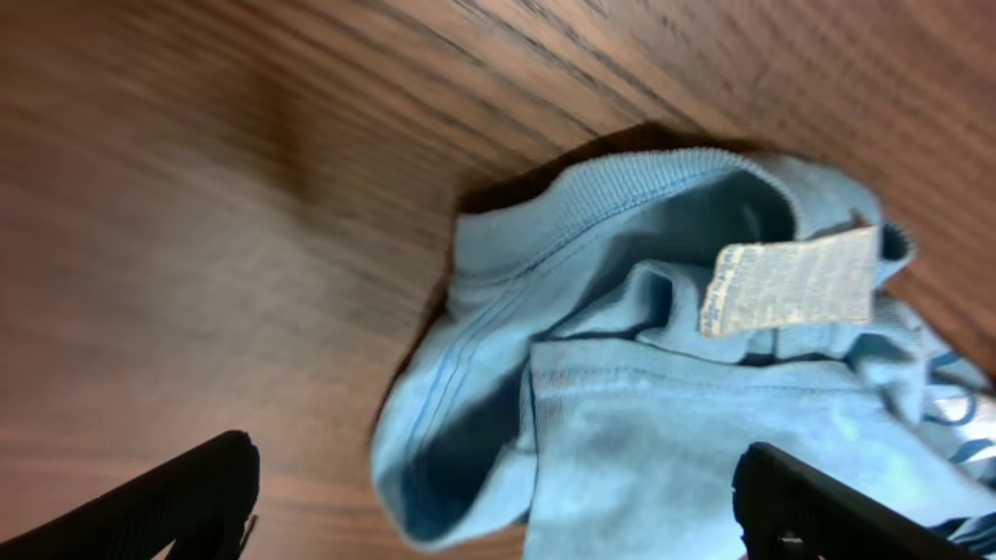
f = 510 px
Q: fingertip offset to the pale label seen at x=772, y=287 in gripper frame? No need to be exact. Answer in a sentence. For the jaws to reach the pale label seen at x=772, y=287, they need to travel 7 cm to the right, 2 cm up and 4 cm forward.
